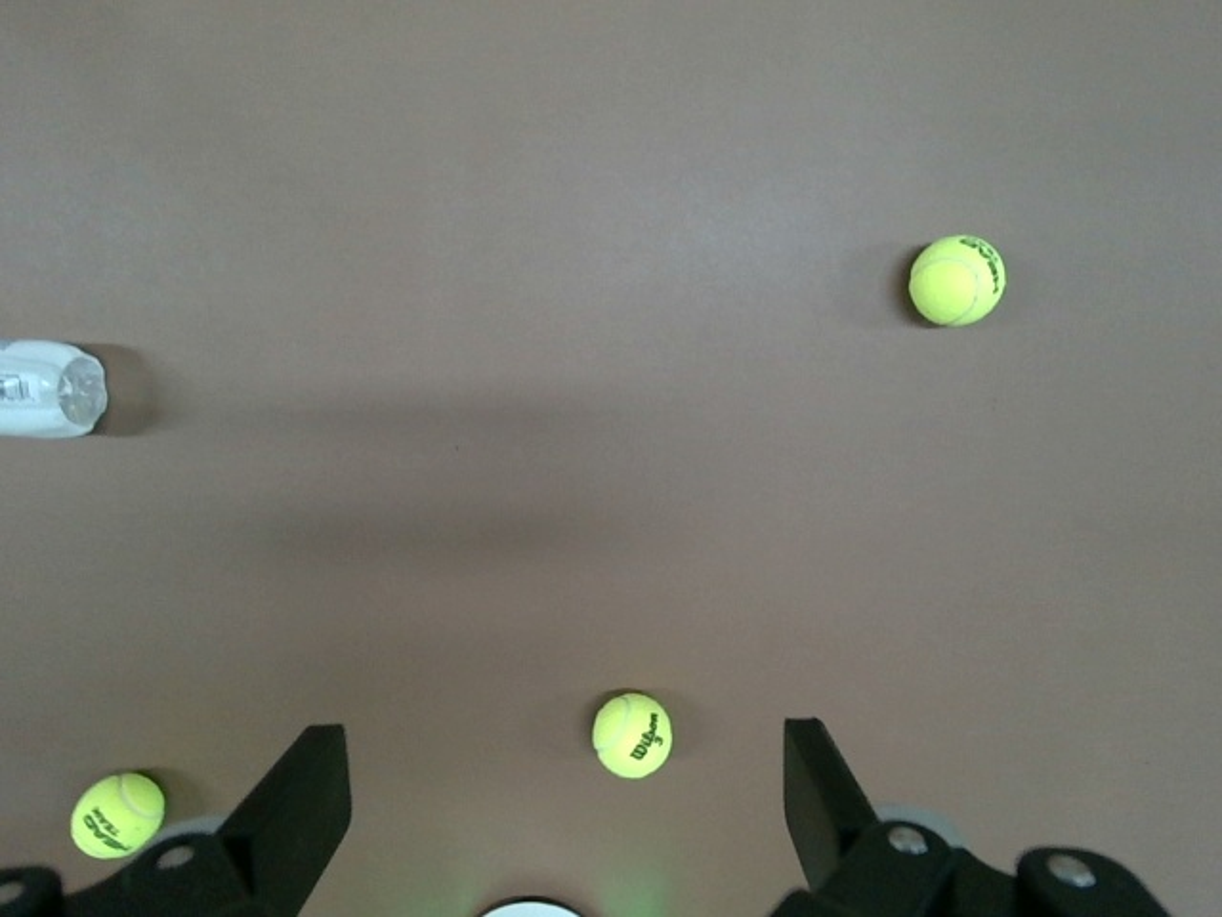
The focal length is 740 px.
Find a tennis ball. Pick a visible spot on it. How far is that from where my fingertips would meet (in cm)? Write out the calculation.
Where the fingertips would meet: pixel (566, 730), depth: about 16.4 cm
Tennis ball: pixel (957, 285), depth: about 54.0 cm
Ahead = object depth - fingertip depth = 54.0 - 16.4 = 37.6 cm
Right of the fingertips: about 26.2 cm
Down from the fingertips: about -18.9 cm
Total distance = sqrt(ahead^2 + right^2 + down^2) = sqrt(37.6^2 + 26.2^2 + (-18.9)^2) = 49.6 cm
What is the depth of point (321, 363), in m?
0.602
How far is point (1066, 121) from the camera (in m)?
0.564
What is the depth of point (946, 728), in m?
0.675
